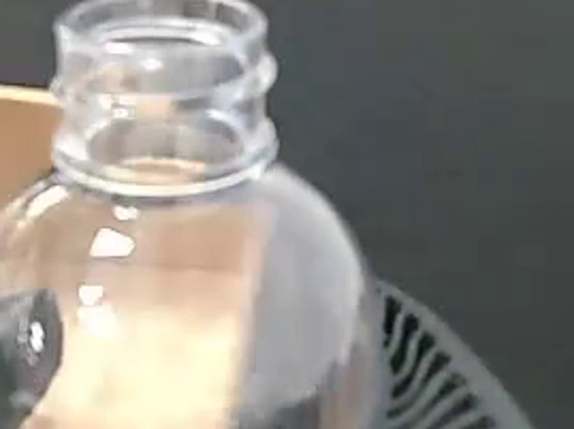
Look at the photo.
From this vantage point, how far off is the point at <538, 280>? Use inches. About 11.5 inches
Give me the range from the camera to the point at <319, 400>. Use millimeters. About 104 millimeters
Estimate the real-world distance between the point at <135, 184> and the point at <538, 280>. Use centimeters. About 21.4 centimeters
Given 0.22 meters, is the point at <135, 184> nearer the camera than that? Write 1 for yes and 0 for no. 1
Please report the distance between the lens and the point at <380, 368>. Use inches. About 4.3 inches
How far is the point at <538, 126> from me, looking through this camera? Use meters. About 0.332 meters
